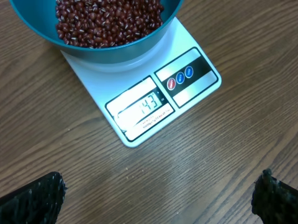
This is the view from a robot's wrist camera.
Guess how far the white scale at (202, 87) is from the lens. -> About 256 mm from the camera.
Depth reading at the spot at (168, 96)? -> Approximately 251 mm.
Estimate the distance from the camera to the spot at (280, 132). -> 258 mm.
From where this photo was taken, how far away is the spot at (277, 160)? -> It's roughly 250 mm from the lens.
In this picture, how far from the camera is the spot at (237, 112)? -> Its depth is about 264 mm.
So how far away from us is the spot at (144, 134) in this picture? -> The camera is 242 mm from the spot at (144, 134).
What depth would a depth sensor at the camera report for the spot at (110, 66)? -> Depth: 231 mm.
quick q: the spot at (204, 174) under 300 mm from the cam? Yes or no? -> Yes
